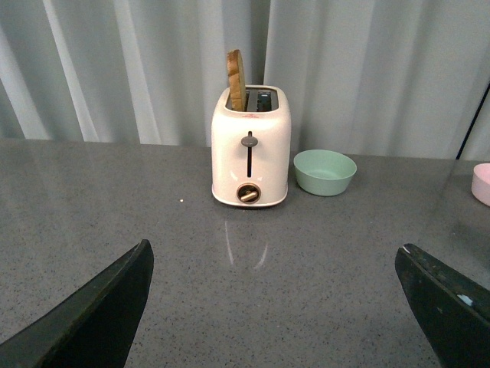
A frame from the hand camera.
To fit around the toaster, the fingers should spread 12 cm.
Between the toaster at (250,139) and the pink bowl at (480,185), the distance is 45 cm.
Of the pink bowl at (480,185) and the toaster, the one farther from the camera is the pink bowl.
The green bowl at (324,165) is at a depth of 65 cm.
